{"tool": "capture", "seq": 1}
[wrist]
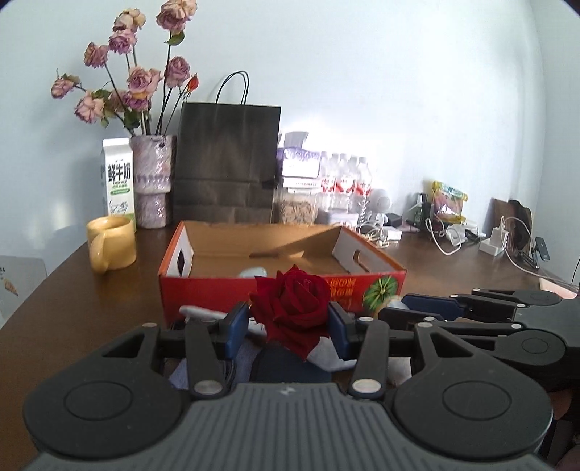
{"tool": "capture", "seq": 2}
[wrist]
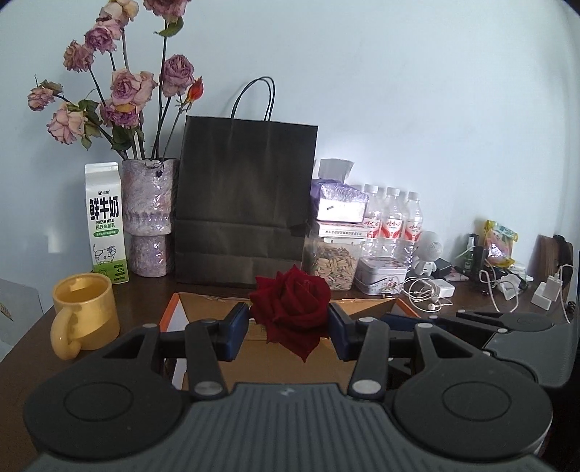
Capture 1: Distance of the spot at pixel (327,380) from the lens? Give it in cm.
22.1 cm

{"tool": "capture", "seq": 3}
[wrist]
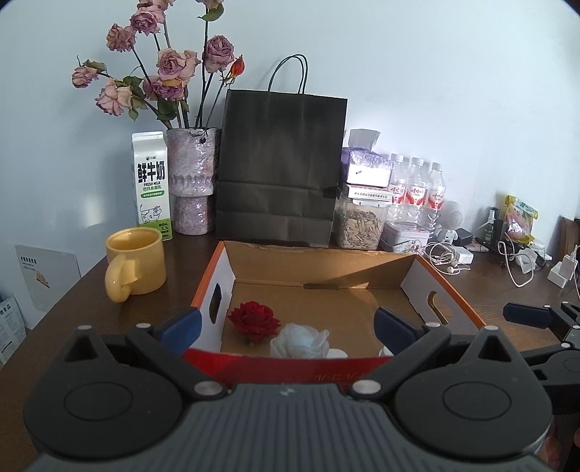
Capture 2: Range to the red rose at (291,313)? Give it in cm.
13.4 cm

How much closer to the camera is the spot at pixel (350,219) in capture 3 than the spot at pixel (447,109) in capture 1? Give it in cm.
24.3 cm

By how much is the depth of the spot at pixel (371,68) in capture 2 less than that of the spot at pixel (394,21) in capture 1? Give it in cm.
12.3 cm

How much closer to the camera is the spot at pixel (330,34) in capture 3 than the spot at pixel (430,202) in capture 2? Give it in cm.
15.2 cm

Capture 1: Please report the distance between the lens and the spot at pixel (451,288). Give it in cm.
47.4 cm

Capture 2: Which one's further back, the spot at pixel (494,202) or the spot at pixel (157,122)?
the spot at pixel (494,202)

